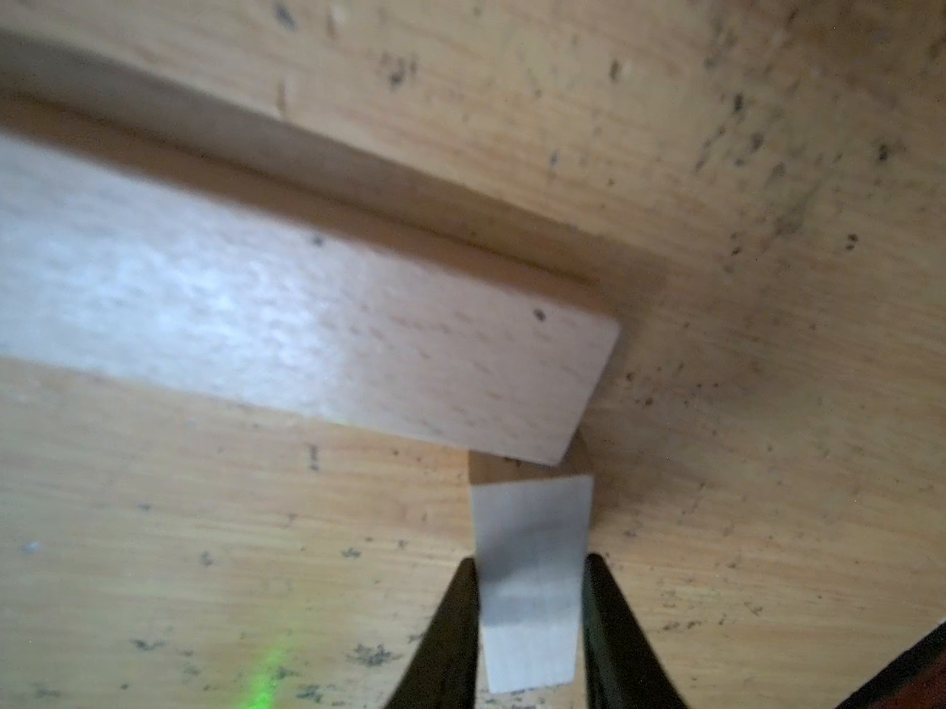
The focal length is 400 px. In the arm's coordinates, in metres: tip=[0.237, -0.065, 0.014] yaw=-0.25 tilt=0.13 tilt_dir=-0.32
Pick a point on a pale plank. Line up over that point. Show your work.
Pale plank: pixel (530, 523)
Spot straight below the gripper: (519, 579)
Offset right in the image ≈ 0.001 m
Offset up in the image ≈ 0.024 m
Image right, in the arm's axes = (cos(yaw), sin(yaw)) = (cos(-0.25), sin(-0.25)) = (0.969, -0.247)
Image up, in the arm's axes = (-sin(yaw), cos(yaw)) = (0.247, 0.969)
Move = offset right × image right + offset up × image up = 0.001 × (0.969, -0.247) + 0.024 × (0.247, 0.969) = (0.007, 0.023) m
Goal = tip + move = (0.237, -0.065) + (0.007, 0.023) = (0.244, -0.042) m
Length of the move = √(0.007² + 0.023²) = 0.024 m
Already lined up (within 0.02 m)? 0.024 ≥ 0.02, so no
